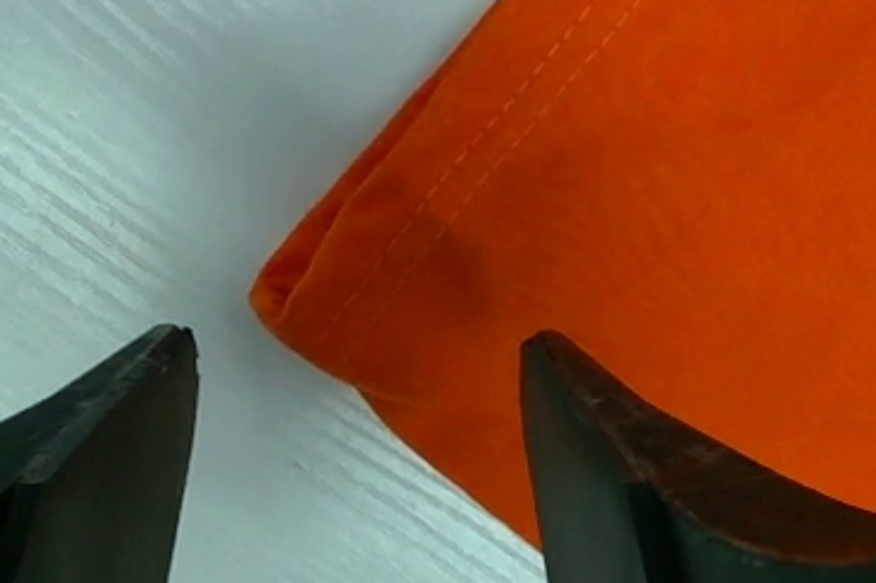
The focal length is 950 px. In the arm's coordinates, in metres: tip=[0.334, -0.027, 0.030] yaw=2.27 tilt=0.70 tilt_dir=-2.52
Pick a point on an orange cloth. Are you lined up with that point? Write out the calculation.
Orange cloth: pixel (802, 136)
Where the gripper would land if lowered vertically: (357, 326)
Error right in the picture ≈ 0.078 m
Error up in the picture ≈ 0.031 m
Picture right, in the arm's axes = (cos(yaw), sin(yaw)) = (cos(2.27), sin(2.27)) = (-0.644, 0.765)
Picture up, in the arm's axes = (-sin(yaw), cos(yaw)) = (-0.765, -0.644)
Move = error right · picture right + error up · picture up = 0.078 · (-0.644, 0.765) + 0.031 · (-0.765, -0.644) = (-0.074, 0.040) m
New position = tip + move = (0.334, -0.027) + (-0.074, 0.040) = (0.260, 0.013) m
Distance to move = √((-0.074)² + 0.040²) = 0.084 m
Lined up (within 0.02 m)? 0.084 ≥ 0.02, so no
